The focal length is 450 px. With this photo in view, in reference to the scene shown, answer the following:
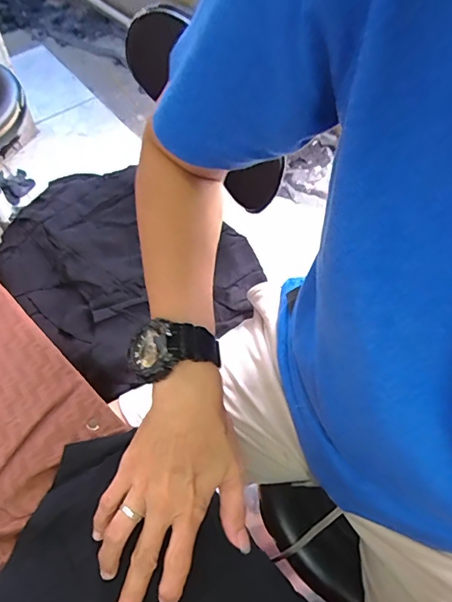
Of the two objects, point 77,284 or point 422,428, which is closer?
point 422,428

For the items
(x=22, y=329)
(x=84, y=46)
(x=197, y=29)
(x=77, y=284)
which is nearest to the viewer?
(x=197, y=29)

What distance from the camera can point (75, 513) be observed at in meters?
0.349

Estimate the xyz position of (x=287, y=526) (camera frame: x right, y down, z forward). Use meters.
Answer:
(0.072, 0.270, 0.519)

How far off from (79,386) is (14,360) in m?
0.075

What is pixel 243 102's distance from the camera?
0.272m

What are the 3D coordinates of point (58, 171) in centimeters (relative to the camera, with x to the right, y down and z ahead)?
(-57.6, -43.6, 154.2)

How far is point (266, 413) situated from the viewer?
507 millimetres

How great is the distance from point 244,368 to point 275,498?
0.553ft

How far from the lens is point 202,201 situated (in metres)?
0.385

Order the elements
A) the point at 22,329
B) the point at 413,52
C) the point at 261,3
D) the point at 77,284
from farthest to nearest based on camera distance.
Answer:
the point at 77,284 > the point at 22,329 > the point at 261,3 > the point at 413,52

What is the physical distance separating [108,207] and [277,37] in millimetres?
529

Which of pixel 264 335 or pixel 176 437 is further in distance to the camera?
pixel 264 335

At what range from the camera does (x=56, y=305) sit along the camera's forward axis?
0.639 meters

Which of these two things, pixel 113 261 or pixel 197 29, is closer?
pixel 197 29

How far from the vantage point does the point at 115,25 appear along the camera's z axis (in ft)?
6.397

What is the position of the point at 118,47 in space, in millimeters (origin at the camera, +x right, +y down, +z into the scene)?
(-437, -994, 1877)

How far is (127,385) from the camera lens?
569 mm

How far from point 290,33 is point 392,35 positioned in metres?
0.050

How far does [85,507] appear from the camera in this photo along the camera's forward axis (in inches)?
13.84

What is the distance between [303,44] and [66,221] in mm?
548

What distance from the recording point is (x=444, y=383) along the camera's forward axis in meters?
0.268

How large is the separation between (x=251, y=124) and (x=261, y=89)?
2.5 centimetres
